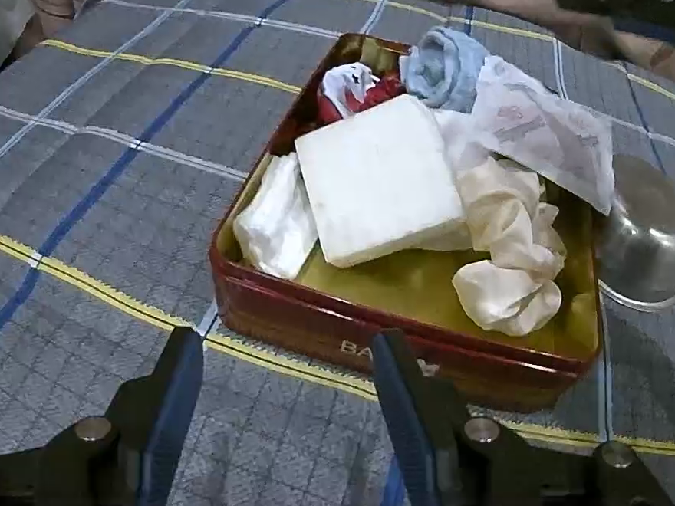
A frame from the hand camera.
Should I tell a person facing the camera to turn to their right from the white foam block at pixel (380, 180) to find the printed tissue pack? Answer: no
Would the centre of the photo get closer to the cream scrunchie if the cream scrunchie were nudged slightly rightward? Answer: no
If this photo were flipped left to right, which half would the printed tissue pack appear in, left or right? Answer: left
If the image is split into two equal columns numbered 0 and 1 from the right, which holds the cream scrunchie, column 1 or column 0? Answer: column 0
